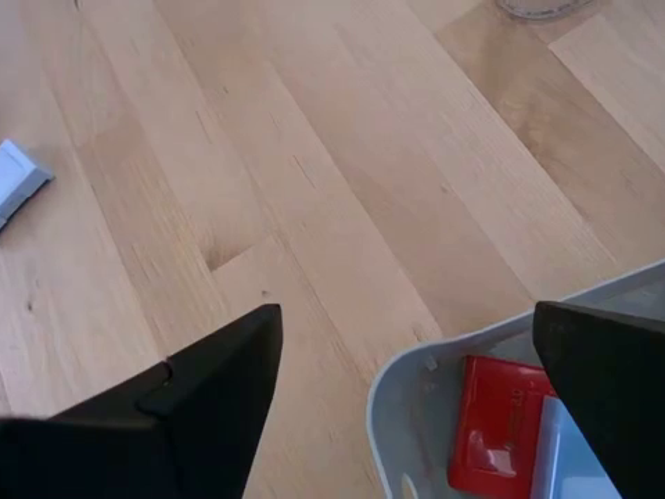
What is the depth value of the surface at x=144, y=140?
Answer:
303 millimeters.
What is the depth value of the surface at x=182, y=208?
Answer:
283 millimeters.
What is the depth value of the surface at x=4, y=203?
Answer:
299 millimeters.
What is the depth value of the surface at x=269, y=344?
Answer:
98 millimeters.
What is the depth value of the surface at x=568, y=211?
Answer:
226 millimeters.
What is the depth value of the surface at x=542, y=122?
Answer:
241 millimeters.
